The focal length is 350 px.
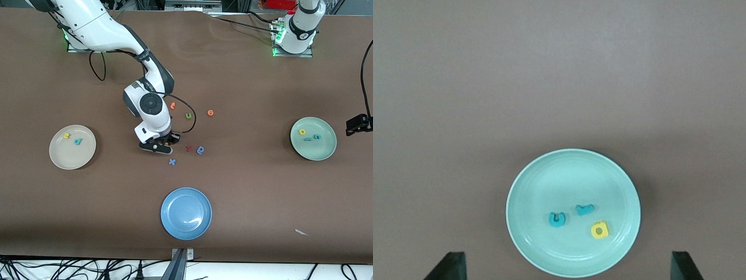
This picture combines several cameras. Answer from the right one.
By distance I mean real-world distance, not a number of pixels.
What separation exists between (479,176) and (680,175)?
12.02 inches

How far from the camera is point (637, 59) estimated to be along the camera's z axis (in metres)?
0.493

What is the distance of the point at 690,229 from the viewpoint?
0.523 m

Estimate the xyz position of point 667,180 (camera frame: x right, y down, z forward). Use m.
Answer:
(0.164, 0.061, 0.515)

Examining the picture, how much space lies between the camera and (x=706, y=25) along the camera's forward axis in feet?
1.556

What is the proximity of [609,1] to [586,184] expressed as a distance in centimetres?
27.1

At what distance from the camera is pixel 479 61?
0.518m

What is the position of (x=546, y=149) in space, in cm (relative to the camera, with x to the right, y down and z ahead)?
(-1.9, 1.4, 52.9)

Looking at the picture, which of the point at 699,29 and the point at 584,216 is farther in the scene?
the point at 584,216

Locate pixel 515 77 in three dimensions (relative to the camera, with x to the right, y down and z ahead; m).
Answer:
(-0.064, -0.093, 0.516)

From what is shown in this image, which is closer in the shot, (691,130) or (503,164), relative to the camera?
(691,130)

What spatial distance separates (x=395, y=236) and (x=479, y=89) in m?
0.272

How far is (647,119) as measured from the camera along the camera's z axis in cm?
50.5

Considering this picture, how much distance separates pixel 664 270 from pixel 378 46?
551 mm

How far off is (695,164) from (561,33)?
0.279 m

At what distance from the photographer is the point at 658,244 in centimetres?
53.2

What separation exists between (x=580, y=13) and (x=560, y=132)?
175mm

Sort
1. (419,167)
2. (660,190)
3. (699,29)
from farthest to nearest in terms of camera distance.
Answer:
1. (419,167)
2. (660,190)
3. (699,29)

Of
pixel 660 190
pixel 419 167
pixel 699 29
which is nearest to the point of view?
pixel 699 29

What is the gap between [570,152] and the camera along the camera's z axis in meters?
0.508

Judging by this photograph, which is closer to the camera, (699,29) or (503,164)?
(699,29)

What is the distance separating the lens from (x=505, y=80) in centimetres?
51.8

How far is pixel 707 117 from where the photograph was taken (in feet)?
1.621
